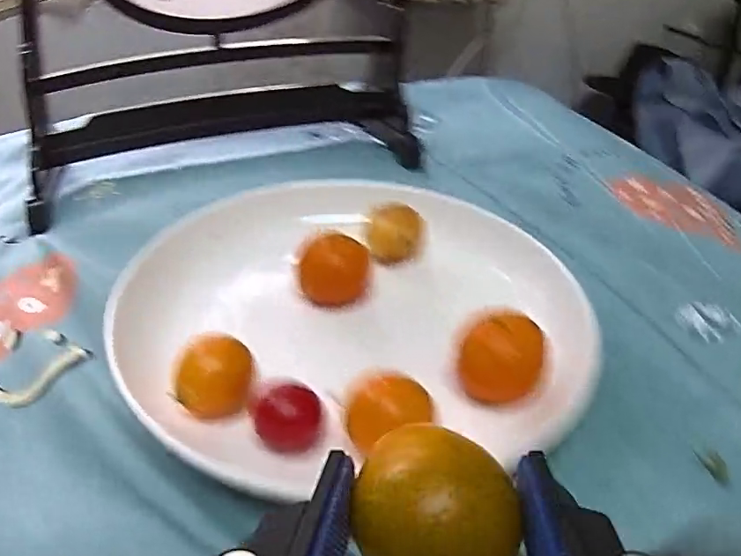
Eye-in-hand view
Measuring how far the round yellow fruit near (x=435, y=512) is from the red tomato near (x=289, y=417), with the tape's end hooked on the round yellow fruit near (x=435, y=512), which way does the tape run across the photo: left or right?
left
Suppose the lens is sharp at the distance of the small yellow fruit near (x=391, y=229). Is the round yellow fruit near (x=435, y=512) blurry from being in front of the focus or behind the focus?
in front of the focus
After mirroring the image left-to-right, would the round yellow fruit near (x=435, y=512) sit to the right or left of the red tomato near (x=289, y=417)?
left
